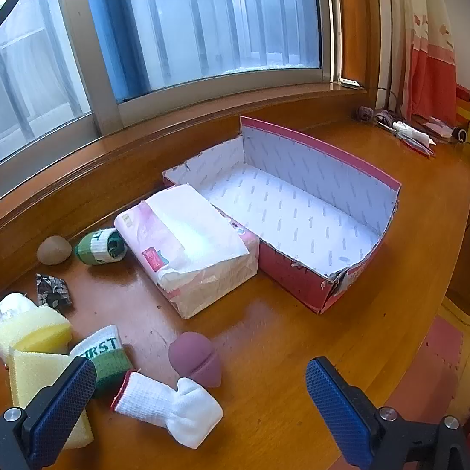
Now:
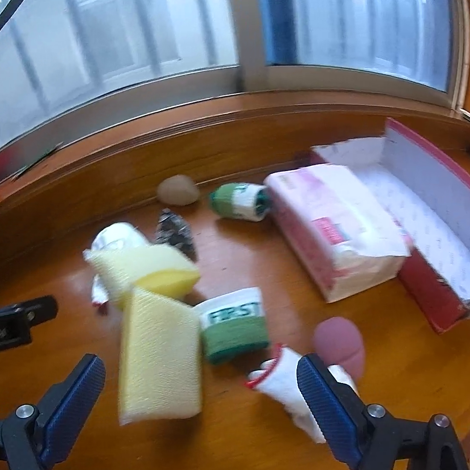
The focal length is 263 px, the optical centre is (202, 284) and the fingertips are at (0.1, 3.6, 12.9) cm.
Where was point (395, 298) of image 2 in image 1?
[262, 293]
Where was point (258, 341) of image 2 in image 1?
[117, 372]
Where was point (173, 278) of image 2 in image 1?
[46, 334]
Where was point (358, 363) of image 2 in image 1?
[211, 370]
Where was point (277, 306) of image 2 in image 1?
[142, 334]
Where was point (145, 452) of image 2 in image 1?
out of view
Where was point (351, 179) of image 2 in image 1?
[190, 196]
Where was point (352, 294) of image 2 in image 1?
[207, 305]
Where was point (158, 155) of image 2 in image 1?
[33, 221]
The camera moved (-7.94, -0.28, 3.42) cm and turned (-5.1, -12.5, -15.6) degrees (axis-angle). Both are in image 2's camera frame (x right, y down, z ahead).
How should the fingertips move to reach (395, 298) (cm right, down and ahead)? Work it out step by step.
Match in image 1: (262, 293)
Lens distortion: too large to triangulate
Depth ≈ 20.9 cm
Right of the camera ≈ 19.2 cm
Down from the camera ≈ 1.4 cm
Offset = (right, down, depth) - fingertips = (19.2, 1.4, 20.9) - (0.1, 3.6, 12.9) = (19.1, -2.2, 8.0) cm
Would closing now pinch that exact spot? no
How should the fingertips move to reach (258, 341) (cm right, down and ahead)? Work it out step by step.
Match in image 1: (117, 372)
Lens distortion: too large to triangulate
Depth ≈ 18.3 cm
Right of the camera ≈ 4.0 cm
Down from the camera ≈ 4.1 cm
Offset = (right, down, depth) - fingertips = (4.0, 4.1, 18.3) - (0.1, 3.6, 12.9) = (3.9, 0.5, 5.4) cm
Would closing now pinch that exact spot? no
